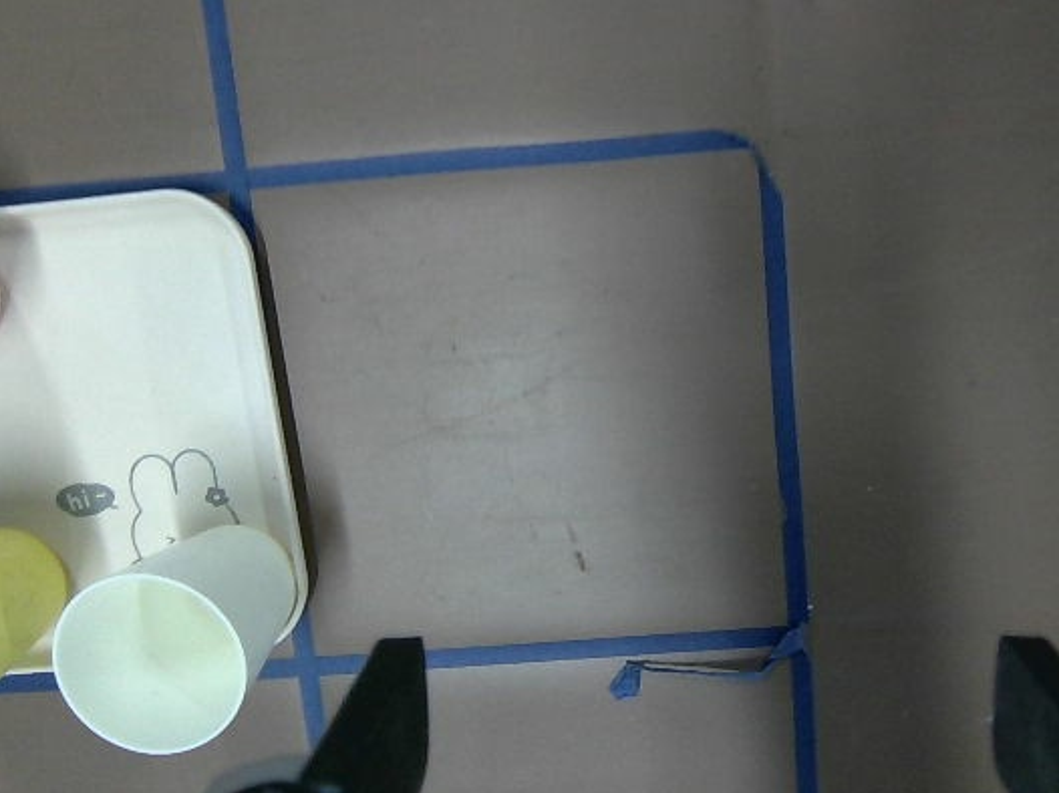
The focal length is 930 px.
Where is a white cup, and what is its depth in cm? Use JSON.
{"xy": [162, 649], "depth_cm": 42.3}
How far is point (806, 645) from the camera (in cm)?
45.2
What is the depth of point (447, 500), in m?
0.444
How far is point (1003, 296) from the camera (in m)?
0.426
